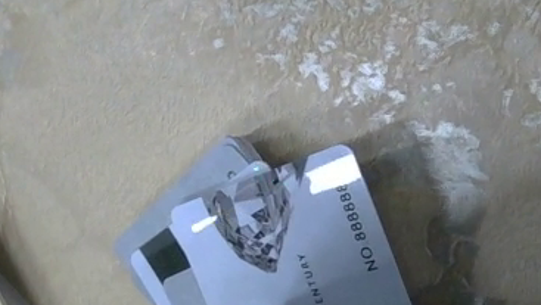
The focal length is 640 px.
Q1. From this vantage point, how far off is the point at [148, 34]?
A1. Somewhere near 18.1 cm.

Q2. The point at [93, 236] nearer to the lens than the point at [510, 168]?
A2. No

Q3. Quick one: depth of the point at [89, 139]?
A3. It's 20.1 cm away.

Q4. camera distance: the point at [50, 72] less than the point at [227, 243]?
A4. No

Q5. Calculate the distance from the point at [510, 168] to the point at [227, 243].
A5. Just about 6.9 cm.

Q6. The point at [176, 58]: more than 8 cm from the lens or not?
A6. Yes

